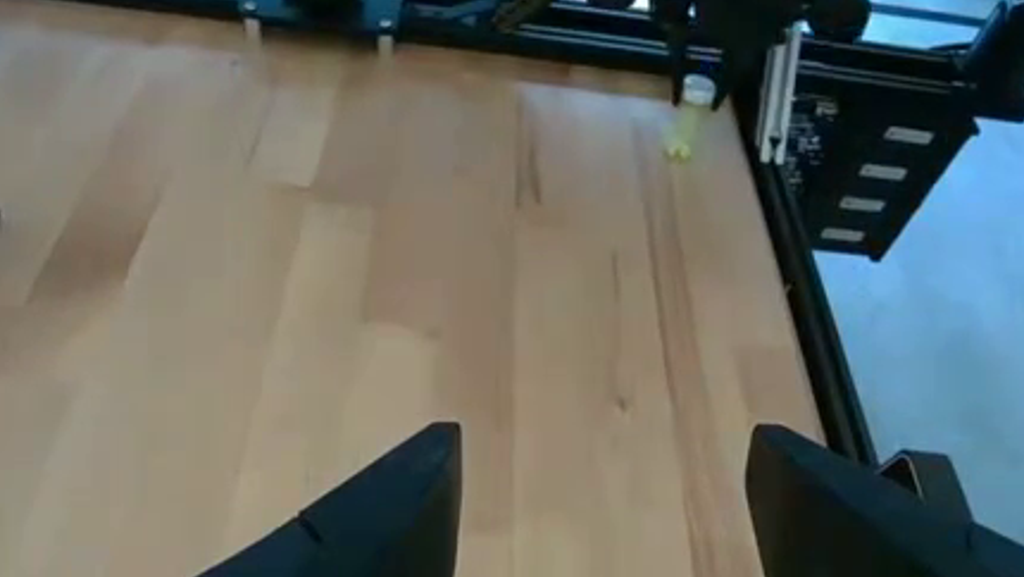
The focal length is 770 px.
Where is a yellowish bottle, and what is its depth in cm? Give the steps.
Position in the image: (701, 89)
Edges: (676, 158), (703, 76)
Span in pixels = √((703 - 676)² + (158 - 76)²) = 86 px
Physical span ≈ 6.5 cm
Distance = focal length × physical span / span in pixels = 770 × 6.5 / 86 = 58.2 cm
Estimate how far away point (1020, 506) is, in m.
1.482
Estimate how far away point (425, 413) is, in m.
0.433
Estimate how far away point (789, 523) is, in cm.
9.2
